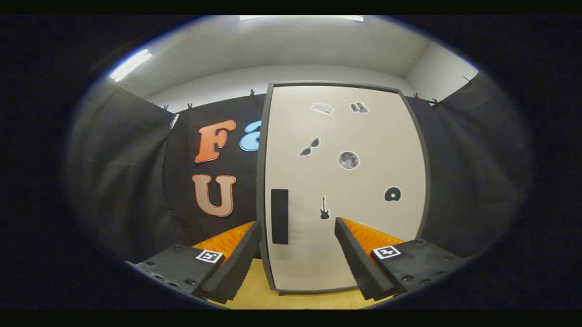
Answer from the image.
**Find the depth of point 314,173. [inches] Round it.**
It's 12 inches away.

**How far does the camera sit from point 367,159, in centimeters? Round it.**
The camera is 30 centimeters from point 367,159.

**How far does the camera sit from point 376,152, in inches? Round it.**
Close to 12 inches.

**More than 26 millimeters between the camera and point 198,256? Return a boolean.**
true

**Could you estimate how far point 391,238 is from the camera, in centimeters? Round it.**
Roughly 8 centimeters from the viewpoint.

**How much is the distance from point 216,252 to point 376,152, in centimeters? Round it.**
Around 33 centimeters, point to point.

